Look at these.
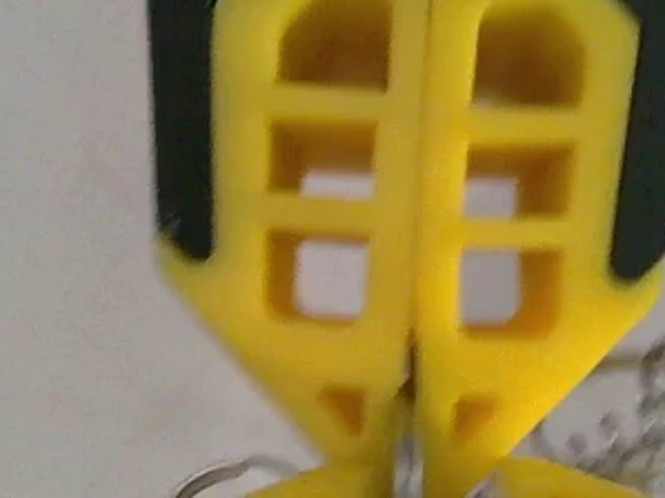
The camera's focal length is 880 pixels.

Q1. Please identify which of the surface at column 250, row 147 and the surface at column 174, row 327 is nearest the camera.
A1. The surface at column 250, row 147 is nearer.

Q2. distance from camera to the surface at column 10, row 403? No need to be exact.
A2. Approximately 33 centimeters.

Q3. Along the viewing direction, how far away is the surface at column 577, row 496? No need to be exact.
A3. Estimated at 8 centimeters.

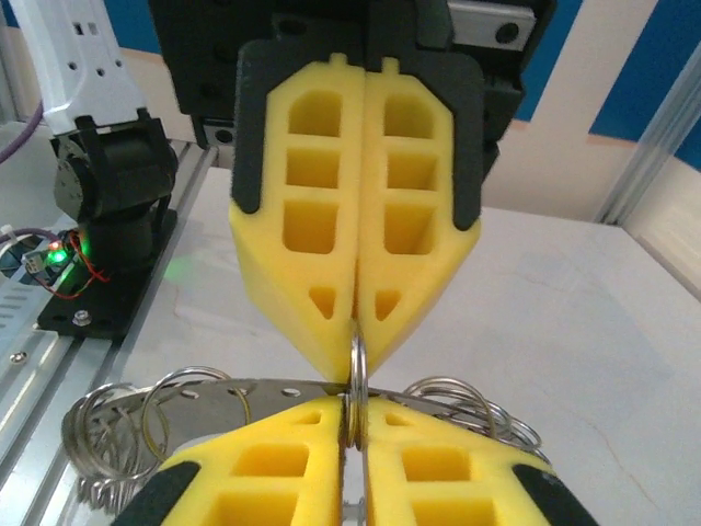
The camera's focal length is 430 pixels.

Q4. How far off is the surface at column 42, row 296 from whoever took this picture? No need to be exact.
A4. 38 centimeters.

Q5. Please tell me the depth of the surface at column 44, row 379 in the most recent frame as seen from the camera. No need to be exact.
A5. Roughly 32 centimeters from the viewpoint.

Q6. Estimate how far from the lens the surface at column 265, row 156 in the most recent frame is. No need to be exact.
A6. The depth is 8 centimeters.

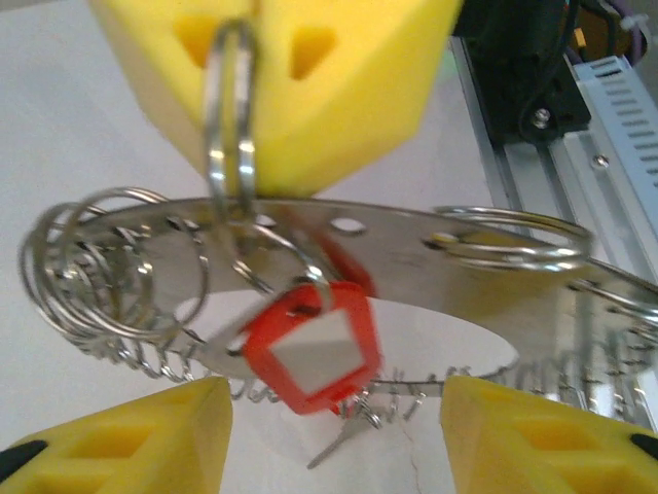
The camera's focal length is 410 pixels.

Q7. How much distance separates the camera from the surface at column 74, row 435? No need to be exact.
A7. Estimated at 7 centimeters.

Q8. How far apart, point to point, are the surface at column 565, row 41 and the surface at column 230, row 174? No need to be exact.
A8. ~34 centimeters

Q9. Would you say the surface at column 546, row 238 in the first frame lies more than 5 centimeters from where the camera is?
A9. Yep

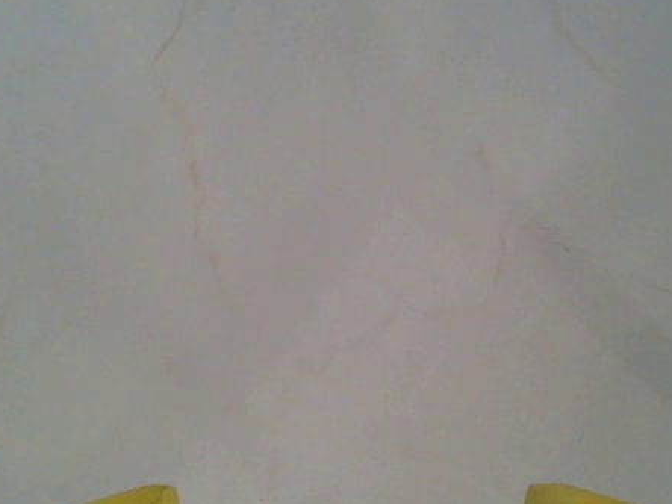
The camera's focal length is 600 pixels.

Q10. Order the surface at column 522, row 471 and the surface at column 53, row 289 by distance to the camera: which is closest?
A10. The closer one is the surface at column 522, row 471.

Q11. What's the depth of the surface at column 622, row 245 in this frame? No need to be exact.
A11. The surface at column 622, row 245 sits about 32 centimeters away.

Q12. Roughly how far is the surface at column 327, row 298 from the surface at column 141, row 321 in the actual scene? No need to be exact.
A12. 9 centimeters or so.

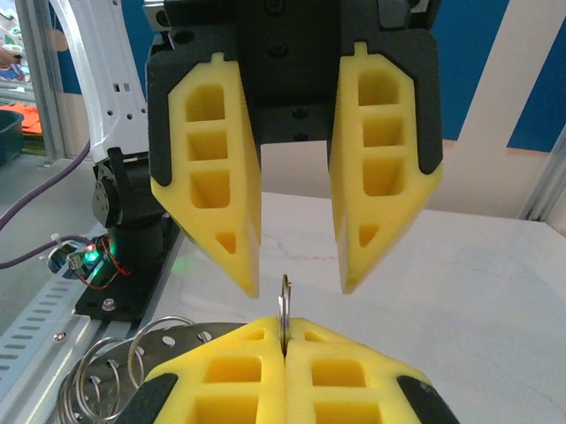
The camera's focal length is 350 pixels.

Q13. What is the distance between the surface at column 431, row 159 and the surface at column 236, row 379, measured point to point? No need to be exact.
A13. It's about 7 centimeters.

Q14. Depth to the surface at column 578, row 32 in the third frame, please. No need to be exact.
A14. It's 33 centimeters away.

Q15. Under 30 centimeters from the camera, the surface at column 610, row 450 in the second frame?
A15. Nope

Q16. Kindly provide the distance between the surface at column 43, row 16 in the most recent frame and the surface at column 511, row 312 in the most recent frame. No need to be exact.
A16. Estimated: 84 centimeters.

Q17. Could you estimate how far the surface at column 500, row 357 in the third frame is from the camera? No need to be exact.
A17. Estimated at 23 centimeters.

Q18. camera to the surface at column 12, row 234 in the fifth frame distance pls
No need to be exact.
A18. The camera is 46 centimeters from the surface at column 12, row 234 in the fifth frame.

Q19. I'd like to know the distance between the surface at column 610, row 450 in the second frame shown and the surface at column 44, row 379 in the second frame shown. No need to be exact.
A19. Around 46 centimeters, point to point.

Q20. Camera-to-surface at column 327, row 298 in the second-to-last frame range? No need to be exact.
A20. About 30 centimeters from the camera.

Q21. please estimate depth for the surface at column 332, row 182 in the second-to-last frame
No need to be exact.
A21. Approximately 34 centimeters.

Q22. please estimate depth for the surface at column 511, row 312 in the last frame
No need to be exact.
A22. Somewhere near 45 centimeters.

